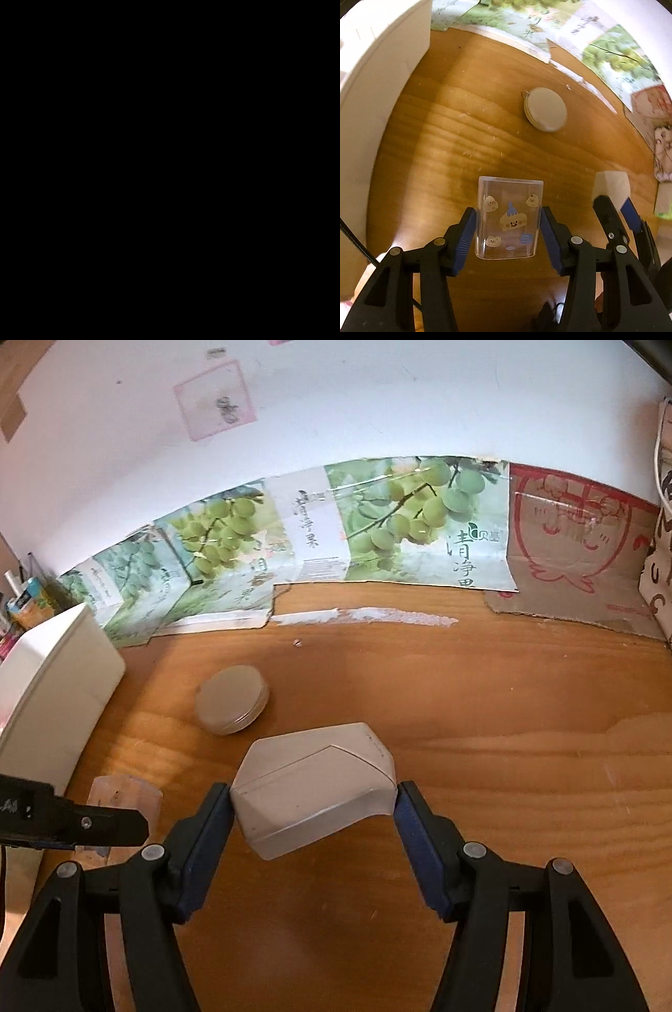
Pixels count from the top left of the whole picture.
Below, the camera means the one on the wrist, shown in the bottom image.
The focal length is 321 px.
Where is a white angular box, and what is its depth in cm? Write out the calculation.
Location: (315, 779)
Opposite edges: (234, 811), (390, 752)
Apparent size = √((390 − 234)² + (811 − 752)²) = 167 px
True size ≈ 5.8 cm
Depth = focal length × true size / apparent size = 321 × 5.8 / 167 = 11.1 cm
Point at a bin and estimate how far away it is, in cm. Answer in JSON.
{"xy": [52, 712], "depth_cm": 20.8}
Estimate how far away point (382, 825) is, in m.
0.15
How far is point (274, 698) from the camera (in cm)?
21.8
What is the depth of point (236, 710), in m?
0.20
